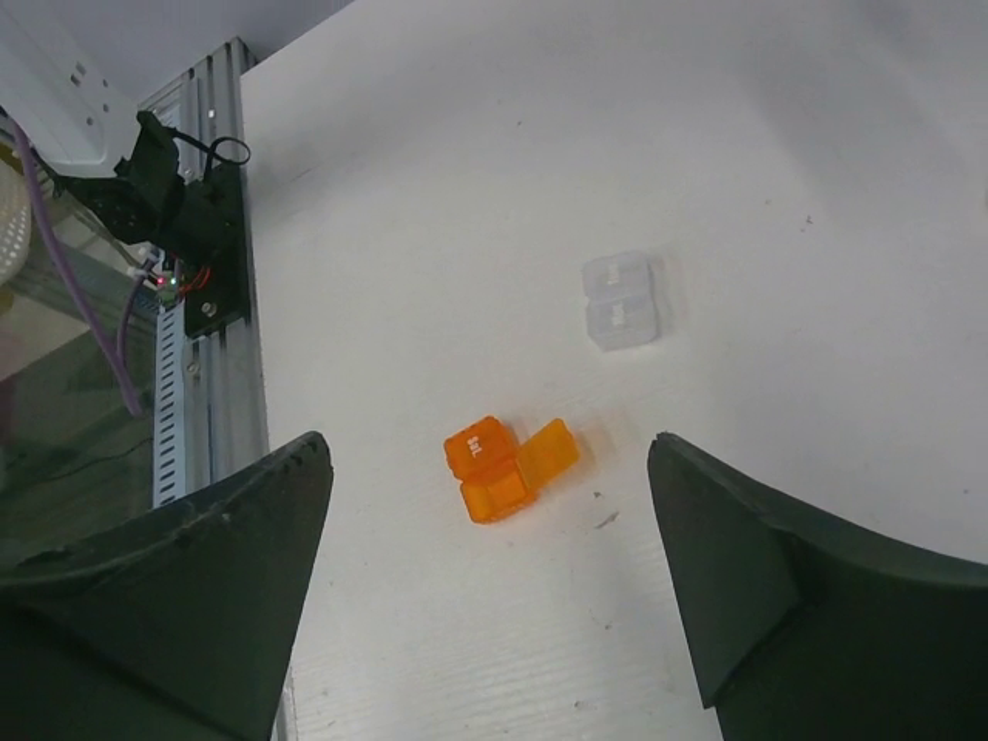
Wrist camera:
How far must you still advance to be level with the orange pill box seen at 502,474? Roughly is fine.
=> Looks like 4 inches.
